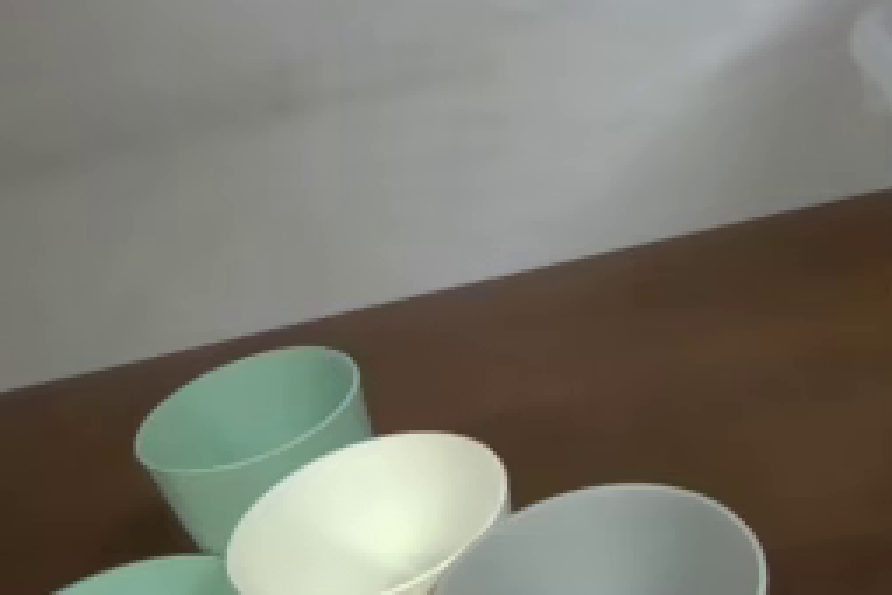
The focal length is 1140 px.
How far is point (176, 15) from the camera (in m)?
0.57
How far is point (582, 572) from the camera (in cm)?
28.8
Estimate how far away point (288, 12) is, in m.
0.56
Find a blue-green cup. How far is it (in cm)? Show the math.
Position in the image: (271, 411)
Edges: (165, 497), (344, 357)
Size in the image = sqrt((344 - 165)**2 + (497 - 357)**2) = 227 px
True size ~ 7.7 cm
Depth = focal length * true size / size in the image = 1140 * 7.7 / 227 = 38.7 cm
